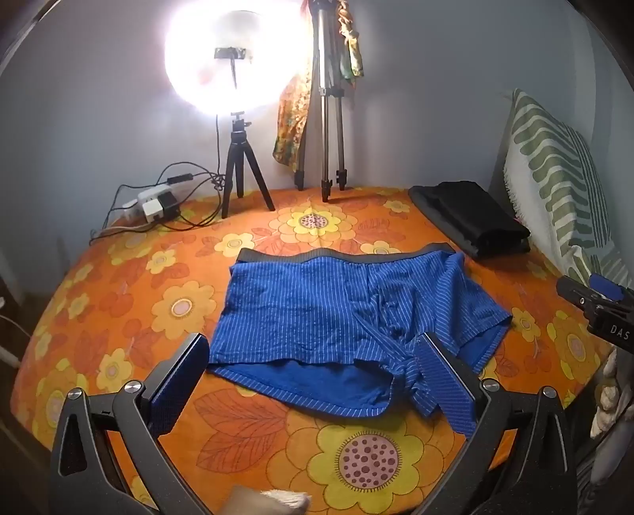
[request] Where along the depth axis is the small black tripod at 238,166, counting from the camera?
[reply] 49.1 centimeters
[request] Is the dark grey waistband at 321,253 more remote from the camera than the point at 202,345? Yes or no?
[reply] Yes
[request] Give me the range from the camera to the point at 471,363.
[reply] 22.8 centimeters
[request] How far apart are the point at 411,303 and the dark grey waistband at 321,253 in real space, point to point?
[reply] 15.0 centimeters
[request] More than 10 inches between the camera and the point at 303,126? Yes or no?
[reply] Yes
